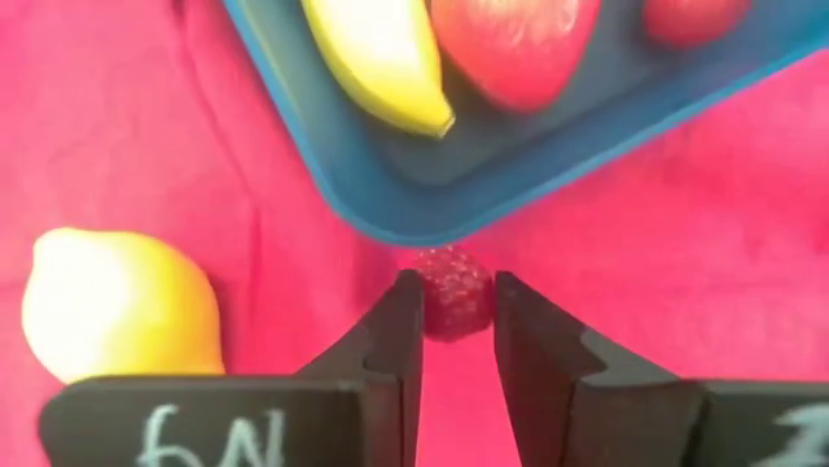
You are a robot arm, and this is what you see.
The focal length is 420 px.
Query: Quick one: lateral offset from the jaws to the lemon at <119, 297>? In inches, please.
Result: 3.5 in to the left
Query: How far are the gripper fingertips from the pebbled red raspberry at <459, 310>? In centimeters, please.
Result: 0.7 cm
